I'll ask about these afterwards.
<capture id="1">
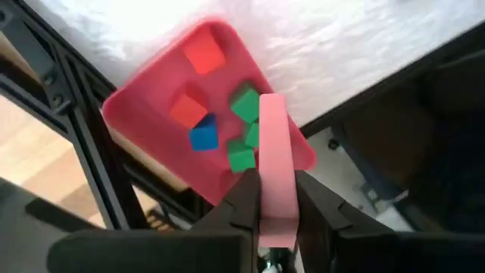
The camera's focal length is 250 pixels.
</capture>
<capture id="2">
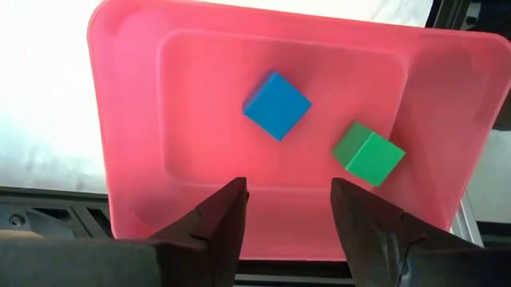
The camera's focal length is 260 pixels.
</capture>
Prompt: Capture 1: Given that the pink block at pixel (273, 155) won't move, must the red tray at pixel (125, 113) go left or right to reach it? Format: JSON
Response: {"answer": "right"}

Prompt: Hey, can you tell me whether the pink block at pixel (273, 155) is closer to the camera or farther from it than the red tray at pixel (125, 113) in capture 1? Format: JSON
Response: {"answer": "closer"}

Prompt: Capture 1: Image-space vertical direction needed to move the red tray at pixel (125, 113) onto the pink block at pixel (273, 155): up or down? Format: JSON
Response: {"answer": "down"}

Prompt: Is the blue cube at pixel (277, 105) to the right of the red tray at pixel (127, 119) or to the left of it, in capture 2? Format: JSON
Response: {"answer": "right"}

